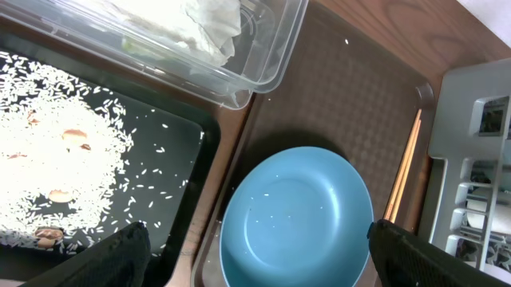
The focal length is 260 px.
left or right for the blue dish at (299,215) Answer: Right for the blue dish at (299,215).
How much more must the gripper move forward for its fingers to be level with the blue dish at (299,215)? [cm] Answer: It's 19.3 cm.
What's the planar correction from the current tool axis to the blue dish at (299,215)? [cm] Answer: Go 5.5 cm to the right and 16.1 cm down.
